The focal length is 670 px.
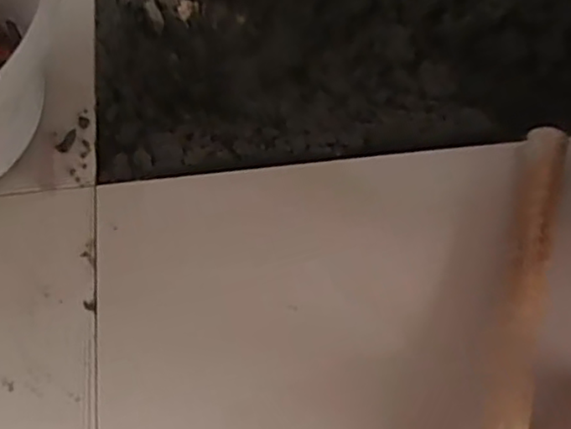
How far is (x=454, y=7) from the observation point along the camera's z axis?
0.539m

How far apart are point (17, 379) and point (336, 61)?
328 millimetres

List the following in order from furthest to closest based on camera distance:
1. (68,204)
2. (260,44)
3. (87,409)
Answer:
(260,44)
(68,204)
(87,409)

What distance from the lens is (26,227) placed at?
0.479m

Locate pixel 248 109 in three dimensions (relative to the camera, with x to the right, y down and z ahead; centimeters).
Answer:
(-3.0, -8.5, 53.1)

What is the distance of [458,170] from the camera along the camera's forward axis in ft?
1.637

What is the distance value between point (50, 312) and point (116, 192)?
0.314 ft

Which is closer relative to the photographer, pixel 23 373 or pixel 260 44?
pixel 23 373

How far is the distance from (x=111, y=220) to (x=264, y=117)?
14.2 cm

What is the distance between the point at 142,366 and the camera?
449mm

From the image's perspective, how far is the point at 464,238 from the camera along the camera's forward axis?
0.482 metres

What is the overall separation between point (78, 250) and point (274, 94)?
197mm

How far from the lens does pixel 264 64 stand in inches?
23.02

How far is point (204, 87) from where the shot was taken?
56.9 centimetres

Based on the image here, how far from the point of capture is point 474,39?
529mm

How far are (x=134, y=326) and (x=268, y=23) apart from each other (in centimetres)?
28.8

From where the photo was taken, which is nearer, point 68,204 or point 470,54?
point 68,204

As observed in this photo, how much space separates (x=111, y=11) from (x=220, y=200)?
0.687 feet

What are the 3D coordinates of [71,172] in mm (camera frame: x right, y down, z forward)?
(-161, -32, 491)

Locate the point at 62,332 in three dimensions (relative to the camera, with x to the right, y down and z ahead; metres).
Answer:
(-0.152, 0.079, 0.453)

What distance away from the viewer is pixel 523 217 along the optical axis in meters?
0.462

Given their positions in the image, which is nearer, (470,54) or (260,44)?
(470,54)

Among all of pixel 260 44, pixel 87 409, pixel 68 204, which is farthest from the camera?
pixel 260 44
